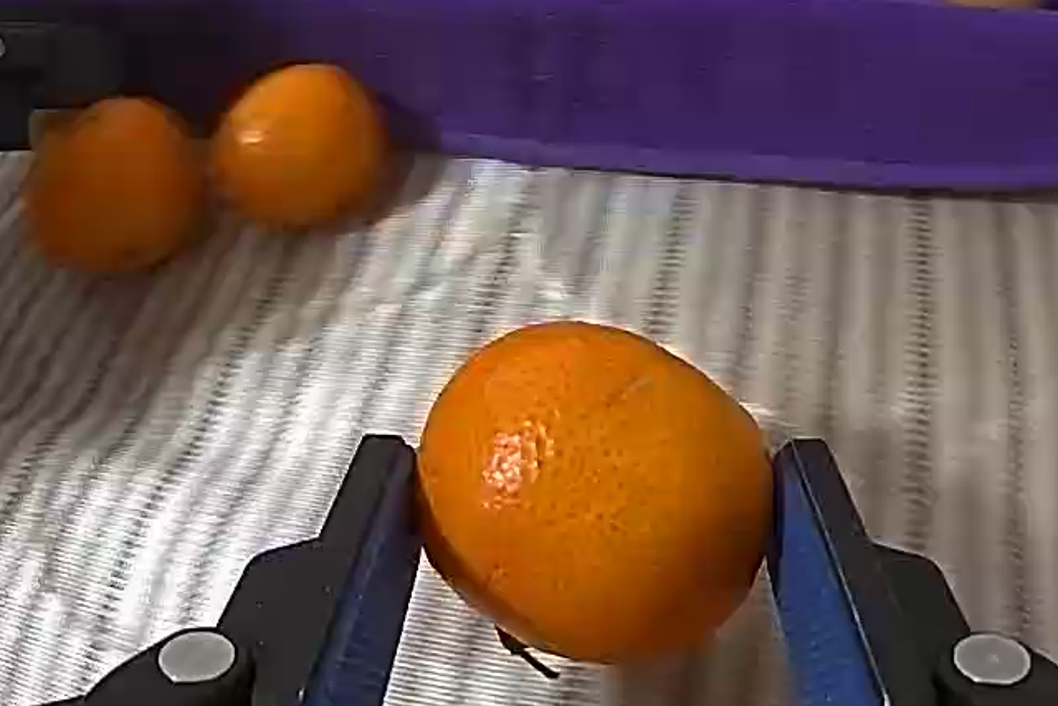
Query: Could you tell me whether the mandarin would fit into a gap 7 cm wide?
Result: yes
Query: From the camera, how far is the mandarin? (in centimeters) Digits only.
Result: 10
